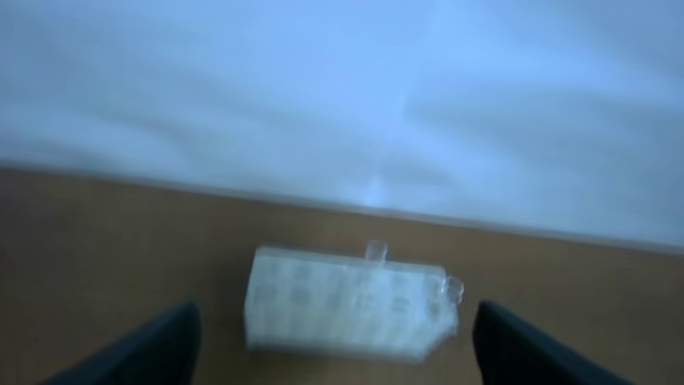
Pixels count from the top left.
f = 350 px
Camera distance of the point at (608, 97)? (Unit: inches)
13.6 in.
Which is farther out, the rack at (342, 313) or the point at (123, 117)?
The point at (123, 117).
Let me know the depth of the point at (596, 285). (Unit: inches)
18.0 in.
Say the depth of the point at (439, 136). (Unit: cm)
39.4 cm.
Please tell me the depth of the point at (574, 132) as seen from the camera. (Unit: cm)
37.8 cm.
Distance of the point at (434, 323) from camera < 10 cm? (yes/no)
No.
